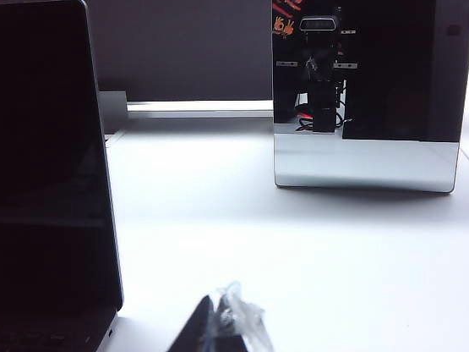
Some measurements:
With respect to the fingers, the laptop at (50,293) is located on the left.
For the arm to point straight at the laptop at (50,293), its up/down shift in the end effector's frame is 15.8 centimeters down.
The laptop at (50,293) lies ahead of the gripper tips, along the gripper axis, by 12.1 centimeters.
